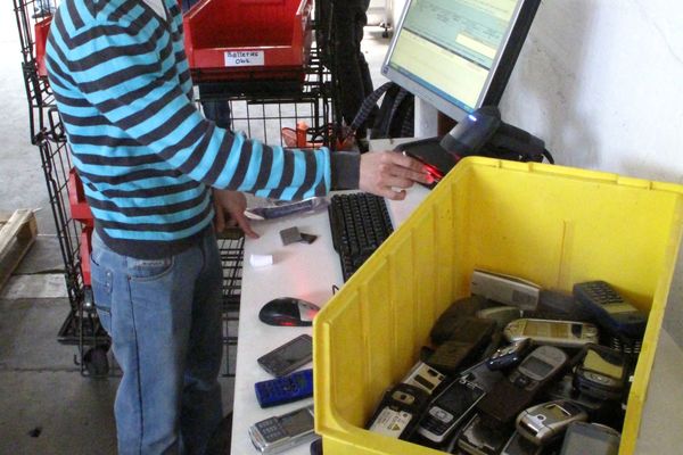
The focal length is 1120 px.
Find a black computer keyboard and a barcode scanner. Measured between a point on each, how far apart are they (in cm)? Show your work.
Black computer keyboard: at (358, 228), depth ≈ 195.3 cm
Barcode scanner: at (493, 139), depth ≈ 177.0 cm
Gap in the image plane ≈ 25.3 cm
Depth gap = 195.3 - 177.0 = 18.3 cm
Total distance = √(gap in the image plane² + depth gap²) = √(25.3² + 18.3²) = 31.2 cm
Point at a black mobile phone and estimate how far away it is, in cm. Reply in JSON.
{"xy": [523, 383], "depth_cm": 141.5}
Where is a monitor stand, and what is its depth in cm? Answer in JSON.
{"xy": [429, 155], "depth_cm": 196.0}
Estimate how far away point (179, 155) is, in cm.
162.0
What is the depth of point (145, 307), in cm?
186.5
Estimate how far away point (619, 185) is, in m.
1.537
